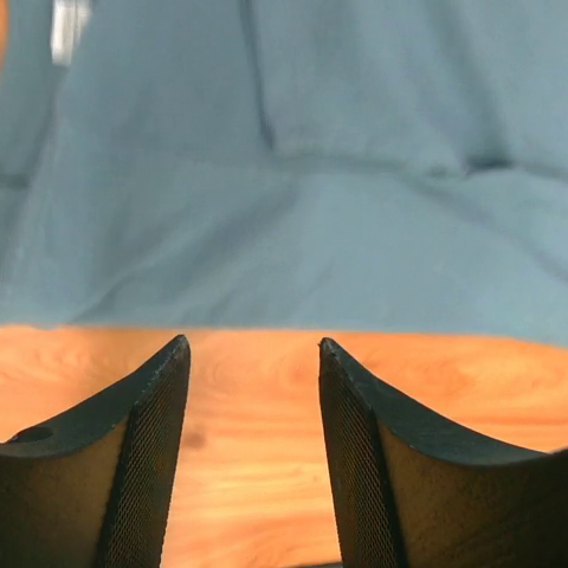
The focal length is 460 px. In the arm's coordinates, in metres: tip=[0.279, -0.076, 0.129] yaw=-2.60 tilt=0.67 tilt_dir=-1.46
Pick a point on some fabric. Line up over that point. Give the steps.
Fabric: at (128, 188)
Where the gripper would land: (188, 272)
Gap right in the image: about -0.030 m
Gap up in the image: about 0.046 m
Image right, in the arm's axes = (cos(yaw), sin(yaw)) = (cos(-2.60), sin(-2.60)) = (-0.857, -0.516)
Image up, in the arm's axes = (-sin(yaw), cos(yaw)) = (0.516, -0.857)
Move = gap right * image right + gap up * image up = -0.030 * (-0.857, -0.516) + 0.046 * (0.516, -0.857) = (0.049, -0.024) m
Goal = tip + move = (0.279, -0.076) + (0.049, -0.024) = (0.328, -0.100) m
Length of the move = sqrt(0.049^2 + (-0.024)^2) = 0.055 m
Lined up before moving (within 0.02 m)? 0.055 >= 0.02, so no
